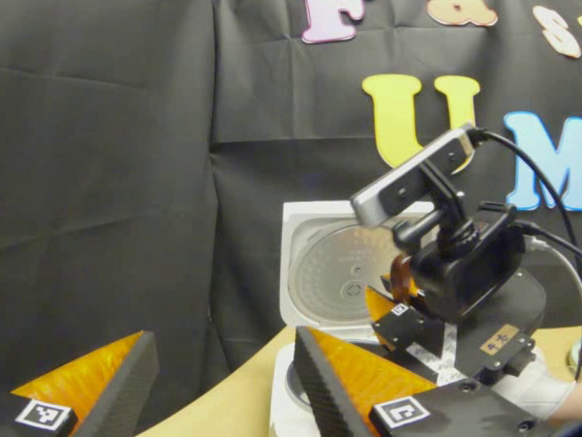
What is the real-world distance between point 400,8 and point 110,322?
4.705 ft

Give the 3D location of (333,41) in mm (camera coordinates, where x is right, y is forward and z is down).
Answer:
(179, 888, -670)

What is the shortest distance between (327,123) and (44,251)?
0.885 m

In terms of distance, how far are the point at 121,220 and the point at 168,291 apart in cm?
31.1

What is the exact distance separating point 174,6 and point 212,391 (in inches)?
50.92

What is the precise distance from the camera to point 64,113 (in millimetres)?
516

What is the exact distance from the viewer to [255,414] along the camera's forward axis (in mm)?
445

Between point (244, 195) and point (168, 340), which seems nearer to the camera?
point (168, 340)

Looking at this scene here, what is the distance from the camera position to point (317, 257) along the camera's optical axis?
1.572ft

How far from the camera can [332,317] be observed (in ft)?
1.748

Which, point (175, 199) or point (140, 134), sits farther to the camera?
point (175, 199)

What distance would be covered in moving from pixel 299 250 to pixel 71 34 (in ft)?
2.508

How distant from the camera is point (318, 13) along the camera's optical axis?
2.911ft

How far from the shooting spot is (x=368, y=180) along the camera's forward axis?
91.8 cm

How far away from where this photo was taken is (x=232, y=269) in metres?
1.116

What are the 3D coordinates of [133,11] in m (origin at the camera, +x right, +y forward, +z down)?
(-0.431, 0.631, -0.706)

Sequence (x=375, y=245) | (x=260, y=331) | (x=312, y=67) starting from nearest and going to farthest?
(x=375, y=245)
(x=312, y=67)
(x=260, y=331)

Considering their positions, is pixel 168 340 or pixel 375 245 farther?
pixel 168 340

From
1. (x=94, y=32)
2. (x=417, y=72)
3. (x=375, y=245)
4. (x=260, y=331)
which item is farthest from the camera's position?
(x=260, y=331)

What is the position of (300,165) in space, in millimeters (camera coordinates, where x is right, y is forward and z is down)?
(34, 975, -191)

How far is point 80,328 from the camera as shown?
585mm

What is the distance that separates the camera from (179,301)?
3.035 feet

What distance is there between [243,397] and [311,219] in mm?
399
